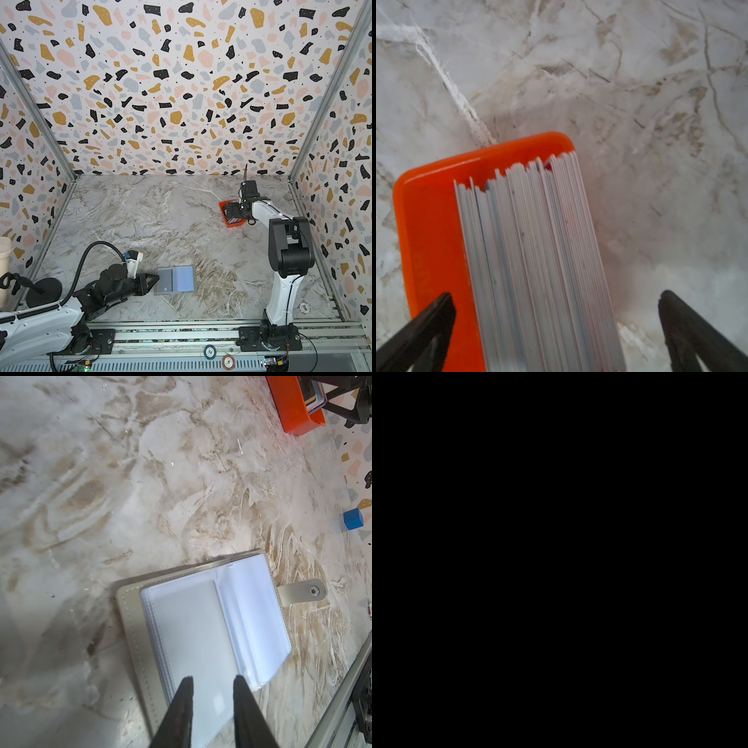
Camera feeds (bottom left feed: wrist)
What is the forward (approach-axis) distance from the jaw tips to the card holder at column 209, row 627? 0.054 m
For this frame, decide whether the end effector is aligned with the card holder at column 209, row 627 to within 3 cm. Yes
